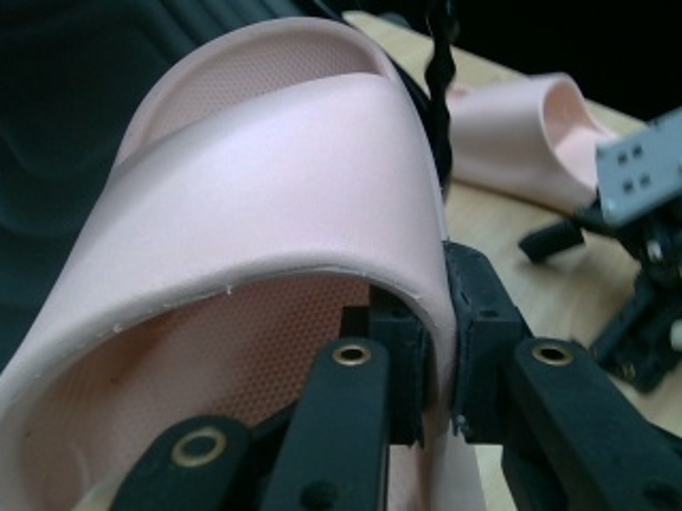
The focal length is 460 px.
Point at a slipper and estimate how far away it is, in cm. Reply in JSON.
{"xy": [525, 133], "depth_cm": 33.7}
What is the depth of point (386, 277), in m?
0.079
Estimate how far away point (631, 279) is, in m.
0.328
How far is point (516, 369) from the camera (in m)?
0.070
